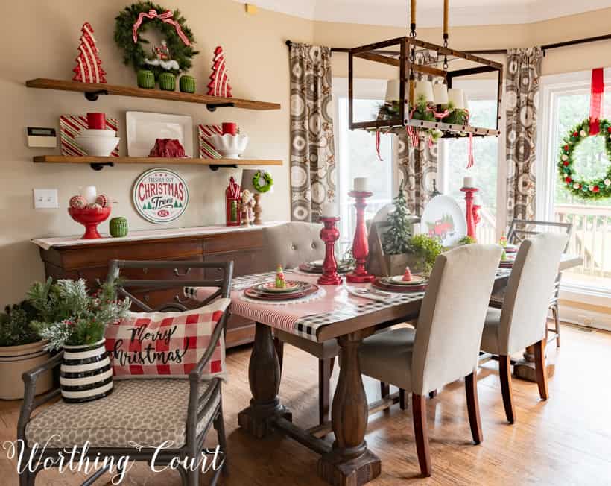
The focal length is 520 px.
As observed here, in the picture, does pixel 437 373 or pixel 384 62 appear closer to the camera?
pixel 437 373

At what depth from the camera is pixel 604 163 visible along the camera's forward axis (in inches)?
171

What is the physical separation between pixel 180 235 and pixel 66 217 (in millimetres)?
748

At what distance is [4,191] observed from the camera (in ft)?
10.3

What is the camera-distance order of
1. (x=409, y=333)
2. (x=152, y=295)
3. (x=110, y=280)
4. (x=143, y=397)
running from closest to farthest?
(x=143, y=397)
(x=110, y=280)
(x=409, y=333)
(x=152, y=295)

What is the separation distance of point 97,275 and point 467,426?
223 centimetres

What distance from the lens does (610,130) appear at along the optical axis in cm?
421

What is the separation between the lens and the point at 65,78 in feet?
10.9

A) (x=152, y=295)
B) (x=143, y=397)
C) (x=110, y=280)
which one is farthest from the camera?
(x=152, y=295)

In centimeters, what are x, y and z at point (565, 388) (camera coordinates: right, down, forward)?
(153, 86, 306)

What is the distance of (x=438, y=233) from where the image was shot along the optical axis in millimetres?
3037

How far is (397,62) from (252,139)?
73.7 inches

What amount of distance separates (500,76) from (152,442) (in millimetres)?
2612

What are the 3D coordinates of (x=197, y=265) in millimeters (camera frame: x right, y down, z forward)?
(-475, 100, 2293)

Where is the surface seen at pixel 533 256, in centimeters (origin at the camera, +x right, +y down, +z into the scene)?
(110, 6, 252)

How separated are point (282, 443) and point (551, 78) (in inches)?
151

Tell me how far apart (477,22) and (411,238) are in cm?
304

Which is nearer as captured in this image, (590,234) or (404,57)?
(404,57)

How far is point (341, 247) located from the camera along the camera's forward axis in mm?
5305

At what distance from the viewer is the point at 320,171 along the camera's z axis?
180 inches

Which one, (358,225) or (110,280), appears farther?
(358,225)

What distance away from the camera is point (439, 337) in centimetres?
213

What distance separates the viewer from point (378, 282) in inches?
95.0
